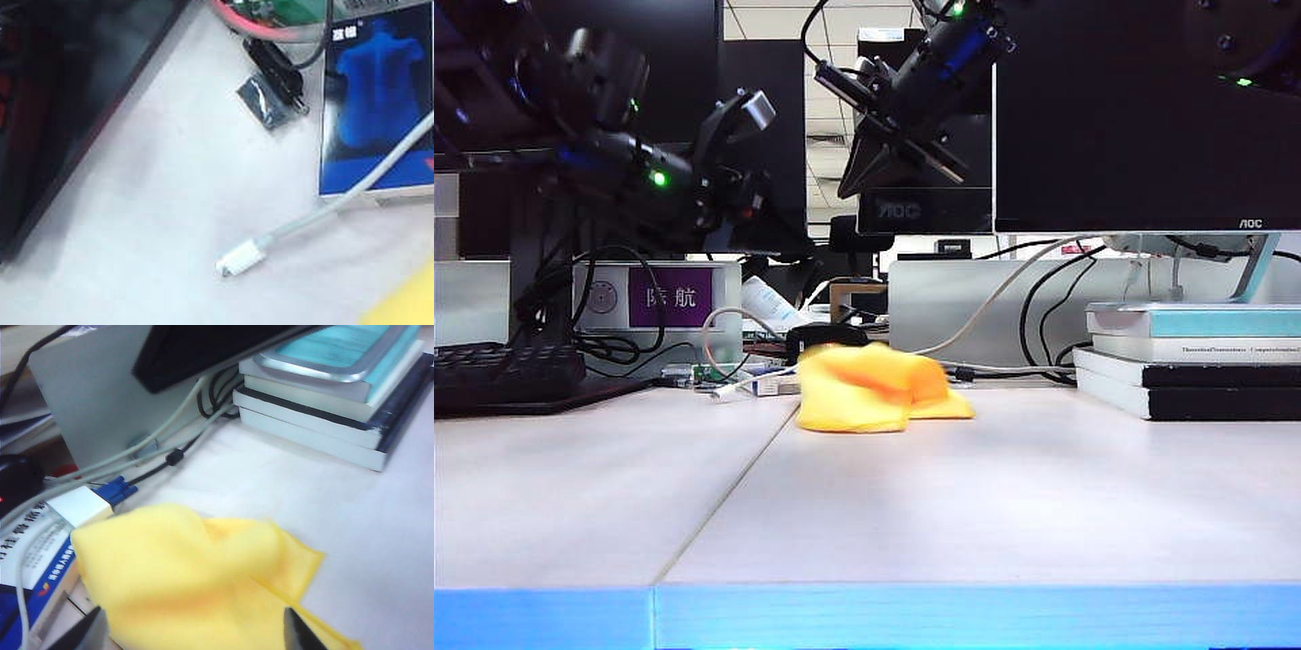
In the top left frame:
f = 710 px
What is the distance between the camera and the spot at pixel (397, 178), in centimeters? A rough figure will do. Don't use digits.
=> Thirty-one centimetres.
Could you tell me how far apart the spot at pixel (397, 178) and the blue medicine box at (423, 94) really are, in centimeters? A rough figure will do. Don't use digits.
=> Four centimetres.
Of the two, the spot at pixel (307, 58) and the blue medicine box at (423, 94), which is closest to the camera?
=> The blue medicine box at (423, 94).
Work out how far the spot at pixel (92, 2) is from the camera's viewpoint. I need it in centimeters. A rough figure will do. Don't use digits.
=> Forty-eight centimetres.
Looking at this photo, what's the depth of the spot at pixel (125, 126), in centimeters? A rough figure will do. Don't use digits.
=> Forty-three centimetres.
